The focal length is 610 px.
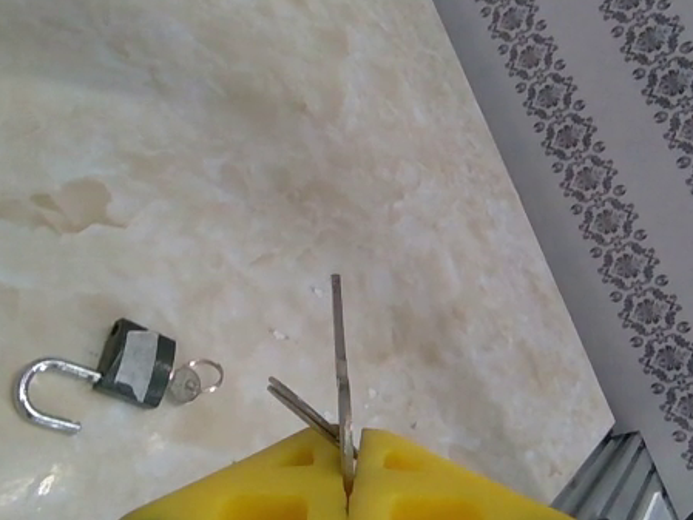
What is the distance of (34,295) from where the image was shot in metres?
0.25

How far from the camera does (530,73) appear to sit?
795 millimetres

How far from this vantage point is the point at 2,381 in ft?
0.75

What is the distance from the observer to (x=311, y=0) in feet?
1.76

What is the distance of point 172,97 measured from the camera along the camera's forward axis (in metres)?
0.35

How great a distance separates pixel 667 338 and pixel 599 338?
78 millimetres

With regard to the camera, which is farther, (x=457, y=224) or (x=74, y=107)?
(x=457, y=224)

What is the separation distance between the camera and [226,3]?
1.424 feet

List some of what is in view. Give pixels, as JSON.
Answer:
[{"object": "key", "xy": [338, 358]}]

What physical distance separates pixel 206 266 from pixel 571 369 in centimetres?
48.7

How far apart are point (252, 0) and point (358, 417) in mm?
321

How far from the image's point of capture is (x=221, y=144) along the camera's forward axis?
1.226ft

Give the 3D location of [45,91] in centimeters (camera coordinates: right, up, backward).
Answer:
(-14.6, 8.2, -29.0)

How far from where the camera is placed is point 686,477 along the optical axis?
28.69 inches

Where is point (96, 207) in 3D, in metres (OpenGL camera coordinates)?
(-0.119, 0.025, -0.289)

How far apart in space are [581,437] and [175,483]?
18.77 inches

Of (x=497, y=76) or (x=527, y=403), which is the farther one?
(x=497, y=76)

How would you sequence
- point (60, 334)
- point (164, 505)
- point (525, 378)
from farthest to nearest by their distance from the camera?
point (525, 378)
point (60, 334)
point (164, 505)
